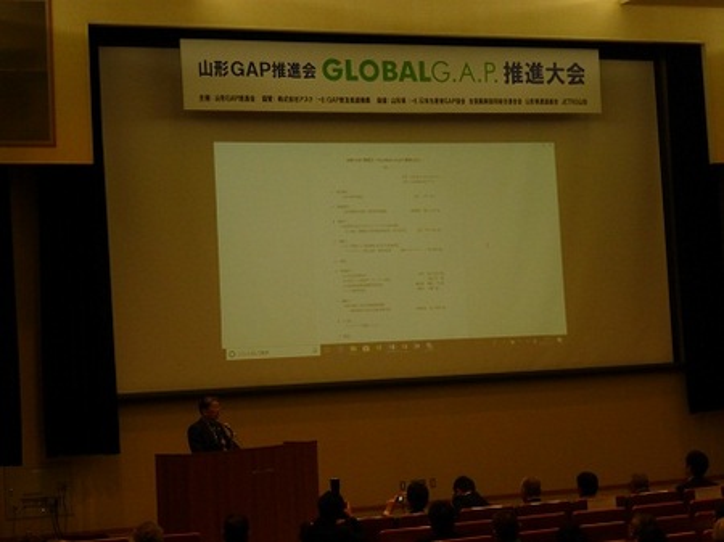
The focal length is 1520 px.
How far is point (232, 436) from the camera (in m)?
13.95
